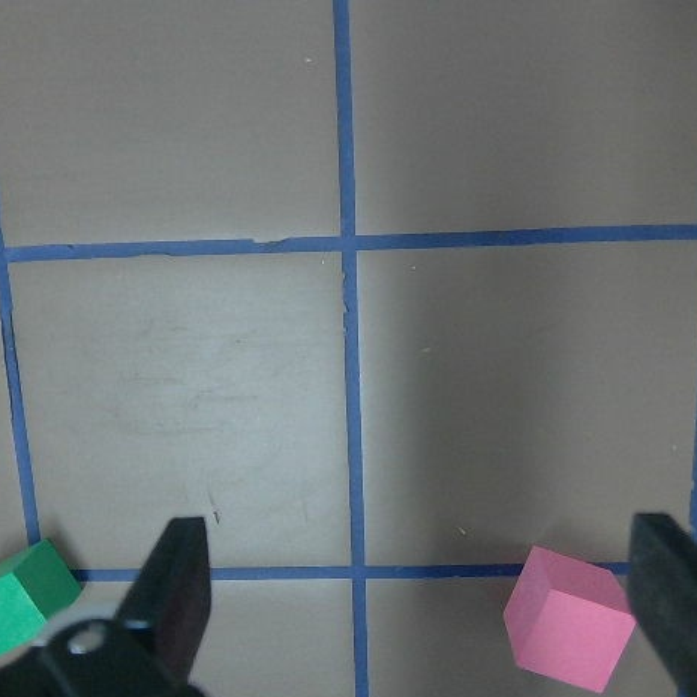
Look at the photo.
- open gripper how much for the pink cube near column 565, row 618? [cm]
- 8.6 centimetres.
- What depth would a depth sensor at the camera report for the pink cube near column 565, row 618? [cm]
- 44.4 centimetres.
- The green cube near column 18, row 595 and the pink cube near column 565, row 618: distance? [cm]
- 36.0 centimetres.
